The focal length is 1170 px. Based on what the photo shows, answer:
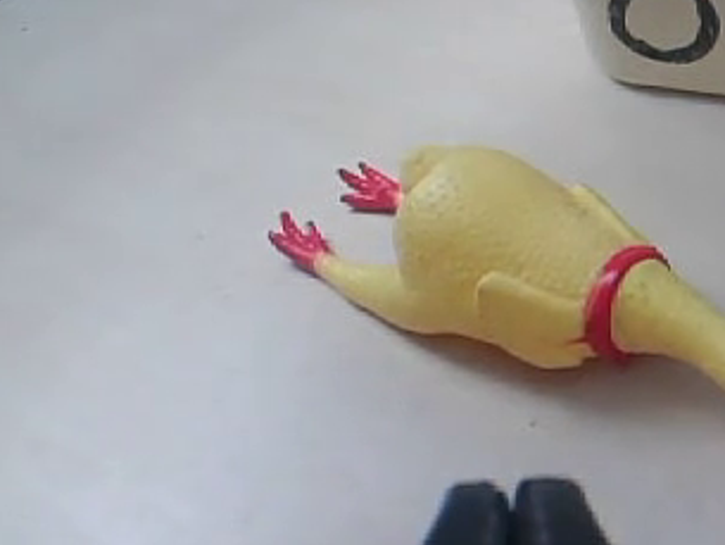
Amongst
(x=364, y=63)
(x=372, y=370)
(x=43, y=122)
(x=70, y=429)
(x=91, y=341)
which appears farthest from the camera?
(x=43, y=122)

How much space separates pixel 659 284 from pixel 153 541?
0.236 m

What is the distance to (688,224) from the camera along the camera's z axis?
0.545 meters

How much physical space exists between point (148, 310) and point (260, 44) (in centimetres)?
27.2

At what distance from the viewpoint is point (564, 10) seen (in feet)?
2.413

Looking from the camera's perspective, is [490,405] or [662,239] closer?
[490,405]

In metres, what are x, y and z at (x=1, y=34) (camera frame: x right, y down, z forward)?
(-0.286, -0.191, 0.986)

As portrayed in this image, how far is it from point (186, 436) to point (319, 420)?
6.4 centimetres

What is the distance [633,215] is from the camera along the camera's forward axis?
22.14 inches

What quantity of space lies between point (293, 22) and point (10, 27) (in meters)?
0.274

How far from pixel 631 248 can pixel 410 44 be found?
0.337 meters

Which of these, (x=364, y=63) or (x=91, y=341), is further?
(x=364, y=63)

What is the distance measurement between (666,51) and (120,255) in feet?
1.060

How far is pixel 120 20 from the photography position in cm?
93.6

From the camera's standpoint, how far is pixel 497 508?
10.9 cm

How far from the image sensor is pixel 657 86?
2.091 feet

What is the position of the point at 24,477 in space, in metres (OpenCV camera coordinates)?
(-0.153, 0.093, 0.566)

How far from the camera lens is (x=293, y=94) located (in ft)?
2.499

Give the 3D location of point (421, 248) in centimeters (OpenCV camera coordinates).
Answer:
(2.5, -1.0, 50.3)

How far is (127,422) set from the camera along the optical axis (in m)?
0.571

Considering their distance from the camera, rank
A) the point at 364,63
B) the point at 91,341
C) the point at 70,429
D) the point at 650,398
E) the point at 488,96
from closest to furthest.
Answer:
the point at 650,398
the point at 70,429
the point at 91,341
the point at 488,96
the point at 364,63

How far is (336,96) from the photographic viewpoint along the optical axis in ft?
2.434
